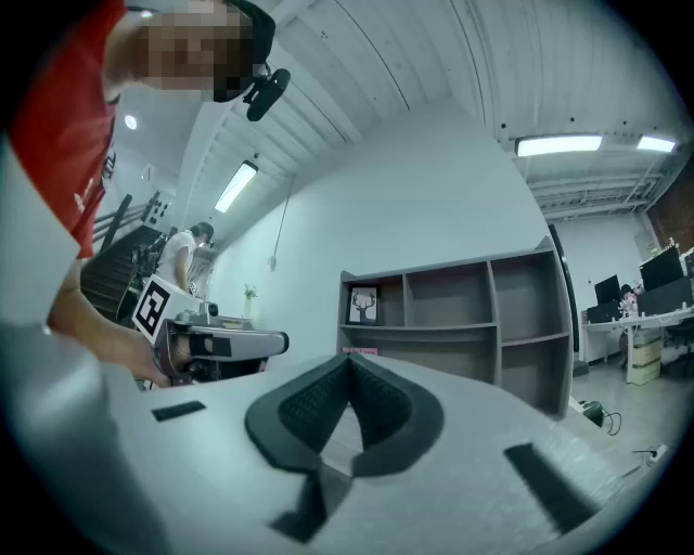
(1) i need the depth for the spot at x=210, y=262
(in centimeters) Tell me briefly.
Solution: The estimated depth of the spot at x=210, y=262 from the camera is 408.0 centimeters.
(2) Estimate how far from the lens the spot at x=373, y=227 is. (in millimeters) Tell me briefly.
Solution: The distance between the lens and the spot at x=373, y=227 is 990 millimeters.
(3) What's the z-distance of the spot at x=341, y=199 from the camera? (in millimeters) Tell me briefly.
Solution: From where the picture was taken, the spot at x=341, y=199 is about 1265 millimeters away.
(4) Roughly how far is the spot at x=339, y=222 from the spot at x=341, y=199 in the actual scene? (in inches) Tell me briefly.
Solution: distance from the spot at x=339, y=222 to the spot at x=341, y=199 is roughly 9.2 inches
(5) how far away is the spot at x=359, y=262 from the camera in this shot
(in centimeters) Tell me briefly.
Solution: The distance from the camera to the spot at x=359, y=262 is 97.5 centimeters.
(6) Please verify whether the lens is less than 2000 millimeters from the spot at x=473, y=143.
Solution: yes
